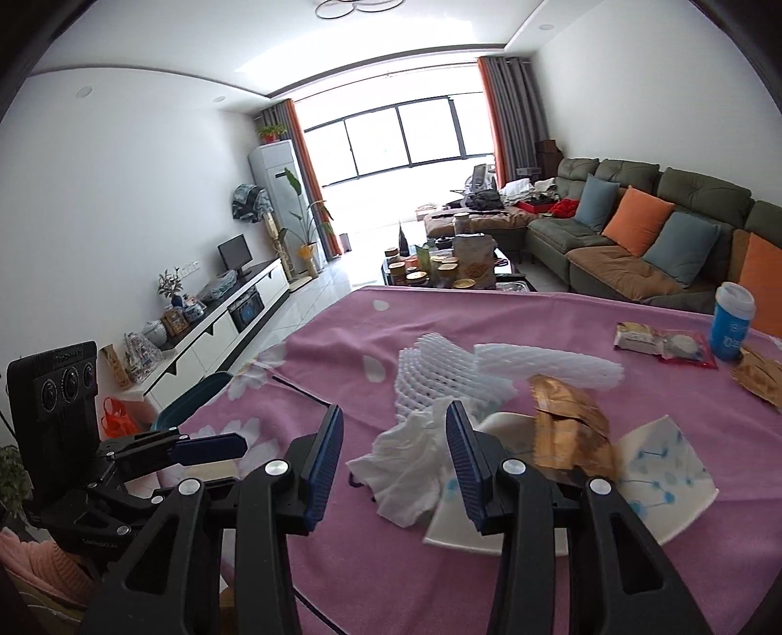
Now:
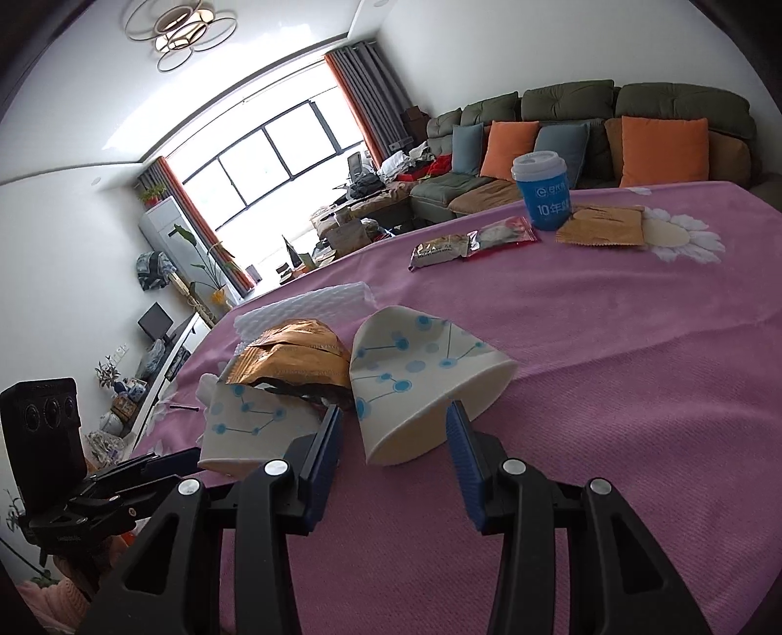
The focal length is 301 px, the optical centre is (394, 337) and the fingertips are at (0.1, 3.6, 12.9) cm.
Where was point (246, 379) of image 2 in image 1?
[561, 463]
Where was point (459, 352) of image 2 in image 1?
[693, 472]
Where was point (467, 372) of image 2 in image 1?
[704, 497]
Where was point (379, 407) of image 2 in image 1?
[652, 514]
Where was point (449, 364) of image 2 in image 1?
[690, 483]
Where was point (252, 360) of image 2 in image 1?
[551, 433]
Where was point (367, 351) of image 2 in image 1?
[645, 455]
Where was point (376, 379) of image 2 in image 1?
[650, 486]
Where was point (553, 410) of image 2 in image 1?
[720, 530]
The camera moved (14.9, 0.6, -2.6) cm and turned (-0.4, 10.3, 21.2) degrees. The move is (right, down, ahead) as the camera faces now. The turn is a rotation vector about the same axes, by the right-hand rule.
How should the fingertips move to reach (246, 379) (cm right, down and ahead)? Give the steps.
Match in image 1: (561, 463)
Lens distortion: too large to triangulate
Depth by eye ≈ 16.1 cm
Right of the camera ≈ -8.8 cm
Down from the camera ≈ 2.5 cm
Offset = (right, down, depth) − fingertips = (-8.8, 2.5, 16.1) − (0.1, 3.6, 12.9) = (-8.9, -1.1, 3.2) cm
Between the fingers? no
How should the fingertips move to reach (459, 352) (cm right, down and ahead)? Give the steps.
Match in image 1: (693, 472)
Lens distortion: too large to triangulate
Depth by eye ≈ 14.9 cm
Right of the camera = (x − centre x) × depth ÷ focal length = (459 − 394) × 14.9 ÷ 301 = 3.2 cm
Down from the camera = (y − centre y) × depth ÷ focal length = (352 − 337) × 14.9 ÷ 301 = 0.7 cm
Offset = (right, down, depth) − fingertips = (3.2, 0.7, 14.9) − (0.1, 3.6, 12.9) = (3.1, -2.9, 2.0) cm
Between the fingers? no
